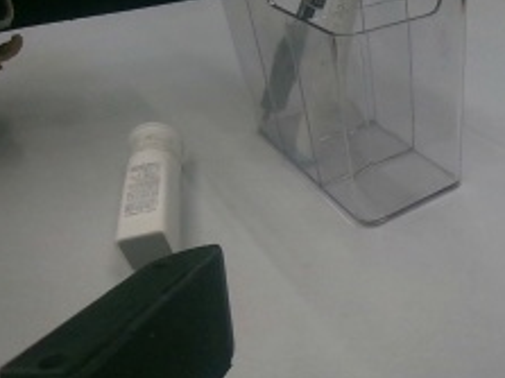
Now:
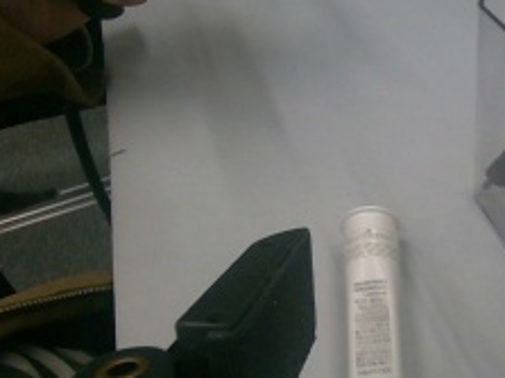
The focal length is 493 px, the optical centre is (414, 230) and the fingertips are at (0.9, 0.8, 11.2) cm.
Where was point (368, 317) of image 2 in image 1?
[141, 184]
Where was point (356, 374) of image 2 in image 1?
[124, 216]
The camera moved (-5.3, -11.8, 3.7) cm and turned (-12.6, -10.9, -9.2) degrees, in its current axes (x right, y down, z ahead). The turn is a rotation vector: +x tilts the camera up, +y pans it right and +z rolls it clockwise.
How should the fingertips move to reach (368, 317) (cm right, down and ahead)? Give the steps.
In image 1: (141, 184)
Lens distortion: small
Corrected for the turn = (141, 184) rotated by (12.6, 10.9, 9.2) degrees = (261, 44)
Disparity in y = 44 − 317 = -273 px
Pixels from centre = 44 − 230 = -186 px
Depth = (focal length × move down − pixels from centre × move ahead) / disparity = (493 × (-11.8) − (-186) × 3.7) / (-273) = (-5817.4 − (-688.2)) / (-273) = -5129.2 / (-273) = 18.8 cm
Right of the camera = (x − centre x) × depth / focal length = (368 − 414) × 18.8 / 493 = -1.8 cm
Down from the camera = (y − centre y) × depth / focal length = (317 − 230) × 18.8 / 493 = 3.3 cm
Offset = (right, down, depth) − fingertips = (-1.8, 3.3, 18.8) − (0.9, 0.8, 11.2) = (-2.7, 2.5, 7.6) cm
Between the fingers? no
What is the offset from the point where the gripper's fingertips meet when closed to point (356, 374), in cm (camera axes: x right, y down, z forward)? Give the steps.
In image 1: (124, 216)
Lens distortion: small
Corrected for the turn = (124, 216) rotated by (12.6, 10.9, 9.2) degrees = (244, 74)
Disparity in y = 74 − 374 = -300 px
Pixels from centre = 74 − 230 = -156 px
Depth = (focal length × move down − pixels from centre × move ahead) / disparity = (493 × (-11.8) − (-156) × 3.7) / (-300) = (-5817.4 − (-577.2)) / (-300) = -5240.2 / (-300) = 17.5 cm
Right of the camera = (x − centre x) × depth / focal length = (356 − 414) × 17.5 / 493 = -2.1 cm
Down from the camera = (y − centre y) × depth / focal length = (374 − 230) × 17.5 / 493 = 5.1 cm
Offset = (right, down, depth) − fingertips = (-2.1, 5.1, 17.5) − (0.9, 0.8, 11.2) = (-3.0, 4.3, 6.3) cm
Between the fingers? no
